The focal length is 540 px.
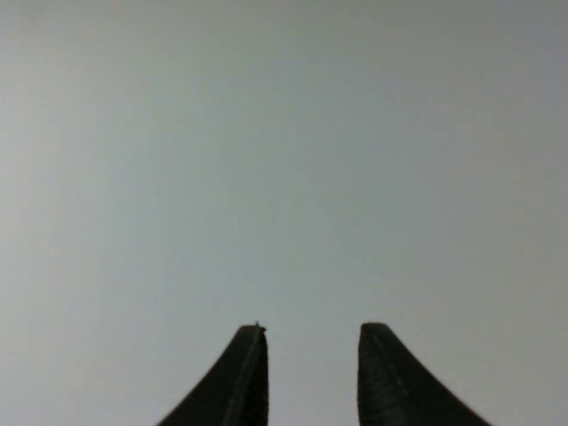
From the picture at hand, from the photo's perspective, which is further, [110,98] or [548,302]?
[110,98]

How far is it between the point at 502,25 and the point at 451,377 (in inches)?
10.05

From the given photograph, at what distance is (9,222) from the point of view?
1.328 ft

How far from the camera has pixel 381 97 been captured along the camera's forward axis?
393 millimetres

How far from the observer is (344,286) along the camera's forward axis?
0.377 metres

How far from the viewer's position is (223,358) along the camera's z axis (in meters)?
0.098

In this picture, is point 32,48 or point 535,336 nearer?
point 535,336

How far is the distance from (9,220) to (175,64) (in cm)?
16.8

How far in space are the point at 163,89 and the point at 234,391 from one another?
352mm

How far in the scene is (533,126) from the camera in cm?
38.4

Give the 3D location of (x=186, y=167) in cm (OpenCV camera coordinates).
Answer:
(-7.1, -3.3, 39.7)

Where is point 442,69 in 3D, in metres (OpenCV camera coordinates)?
(0.115, -0.105, 0.393)

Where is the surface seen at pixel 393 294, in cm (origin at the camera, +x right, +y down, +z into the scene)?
(7.7, 5.7, 37.4)

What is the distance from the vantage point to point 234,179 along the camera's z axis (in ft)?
1.289

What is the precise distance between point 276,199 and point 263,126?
2.17 inches

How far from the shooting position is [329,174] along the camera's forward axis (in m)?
0.388

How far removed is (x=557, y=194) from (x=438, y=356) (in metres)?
0.141

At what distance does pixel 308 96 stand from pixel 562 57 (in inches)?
7.30

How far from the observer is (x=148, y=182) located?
0.398 meters

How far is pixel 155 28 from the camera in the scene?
0.413m
